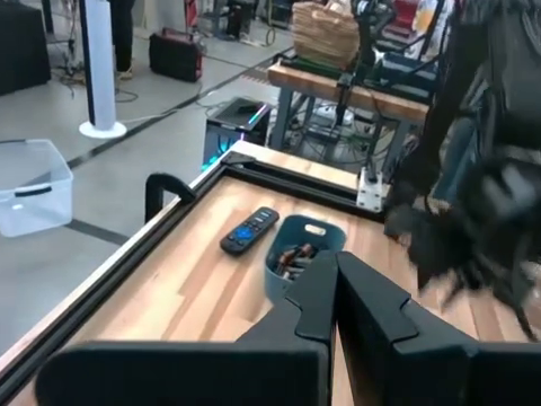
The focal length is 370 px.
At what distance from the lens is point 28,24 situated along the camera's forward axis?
3023 millimetres

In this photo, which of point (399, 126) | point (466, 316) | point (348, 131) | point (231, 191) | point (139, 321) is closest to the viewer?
point (139, 321)

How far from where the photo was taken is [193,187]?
0.69 meters

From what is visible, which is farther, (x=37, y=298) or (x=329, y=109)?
(x=329, y=109)

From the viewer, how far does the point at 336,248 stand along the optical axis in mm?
582

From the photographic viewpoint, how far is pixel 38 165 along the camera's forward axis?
1.97 m

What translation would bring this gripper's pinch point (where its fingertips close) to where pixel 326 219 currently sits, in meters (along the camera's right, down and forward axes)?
(0.089, 0.012, 0.598)

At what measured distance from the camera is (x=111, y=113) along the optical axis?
269.0cm

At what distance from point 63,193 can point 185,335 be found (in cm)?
161.9

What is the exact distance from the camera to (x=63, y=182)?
177.3 centimetres

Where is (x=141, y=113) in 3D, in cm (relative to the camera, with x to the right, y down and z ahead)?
(-107.3, -75.2, 317.5)

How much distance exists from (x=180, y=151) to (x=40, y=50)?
5.261ft

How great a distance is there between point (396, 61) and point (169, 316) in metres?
1.75

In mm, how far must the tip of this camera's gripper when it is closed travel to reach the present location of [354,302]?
30

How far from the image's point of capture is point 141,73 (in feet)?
13.10

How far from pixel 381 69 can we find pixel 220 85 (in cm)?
270.5

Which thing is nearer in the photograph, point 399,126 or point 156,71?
point 399,126

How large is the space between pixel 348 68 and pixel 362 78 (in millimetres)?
108

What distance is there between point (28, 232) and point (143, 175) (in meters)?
0.73

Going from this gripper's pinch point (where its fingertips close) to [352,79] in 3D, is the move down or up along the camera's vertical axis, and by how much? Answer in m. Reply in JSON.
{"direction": "up", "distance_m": 0.608}

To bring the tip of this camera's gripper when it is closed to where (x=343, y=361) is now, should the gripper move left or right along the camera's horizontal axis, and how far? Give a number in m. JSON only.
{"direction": "right", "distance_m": 0.071}

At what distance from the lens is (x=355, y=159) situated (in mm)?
2795

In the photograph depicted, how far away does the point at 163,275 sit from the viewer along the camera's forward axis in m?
0.52

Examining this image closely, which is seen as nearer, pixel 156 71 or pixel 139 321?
pixel 139 321

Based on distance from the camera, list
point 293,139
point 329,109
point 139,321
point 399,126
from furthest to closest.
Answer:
point 329,109 → point 293,139 → point 399,126 → point 139,321

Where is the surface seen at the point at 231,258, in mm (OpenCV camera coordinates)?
(-59, 86, 573)

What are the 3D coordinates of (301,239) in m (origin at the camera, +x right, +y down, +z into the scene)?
(0.053, 0.061, 0.604)
